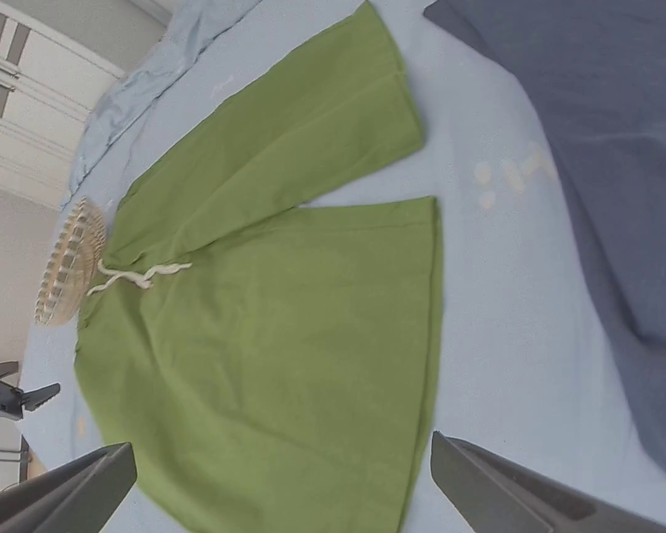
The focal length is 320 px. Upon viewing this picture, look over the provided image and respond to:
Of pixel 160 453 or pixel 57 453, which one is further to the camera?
pixel 57 453

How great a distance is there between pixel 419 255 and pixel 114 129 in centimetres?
98.6

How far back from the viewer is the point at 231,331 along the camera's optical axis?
0.819 ft

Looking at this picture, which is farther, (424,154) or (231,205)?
(231,205)

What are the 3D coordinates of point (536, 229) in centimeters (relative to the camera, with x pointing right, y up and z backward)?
(11.2, 2.1, -16.4)

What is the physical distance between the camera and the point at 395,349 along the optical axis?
0.591 ft

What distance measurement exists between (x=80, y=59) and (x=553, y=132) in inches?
64.16

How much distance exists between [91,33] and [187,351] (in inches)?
61.17

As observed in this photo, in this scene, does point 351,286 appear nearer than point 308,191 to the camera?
Yes

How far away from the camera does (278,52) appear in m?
0.385

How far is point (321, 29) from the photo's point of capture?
0.346 metres

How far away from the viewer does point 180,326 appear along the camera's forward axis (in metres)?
0.277

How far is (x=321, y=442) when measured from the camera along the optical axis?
0.586ft

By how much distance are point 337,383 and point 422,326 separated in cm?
6.2

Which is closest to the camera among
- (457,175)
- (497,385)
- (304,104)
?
(497,385)

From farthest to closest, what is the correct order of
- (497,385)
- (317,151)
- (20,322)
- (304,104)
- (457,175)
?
1. (20,322)
2. (304,104)
3. (317,151)
4. (457,175)
5. (497,385)

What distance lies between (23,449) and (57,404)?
3090 mm

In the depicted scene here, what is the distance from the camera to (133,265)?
0.362 metres

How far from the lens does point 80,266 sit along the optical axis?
42.4cm

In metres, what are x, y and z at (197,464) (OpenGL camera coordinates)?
(-0.104, -0.158, -0.212)

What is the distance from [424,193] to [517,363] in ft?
0.380

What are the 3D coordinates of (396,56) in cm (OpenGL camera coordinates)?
(6.1, 18.2, -25.5)

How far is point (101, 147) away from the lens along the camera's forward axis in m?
0.824
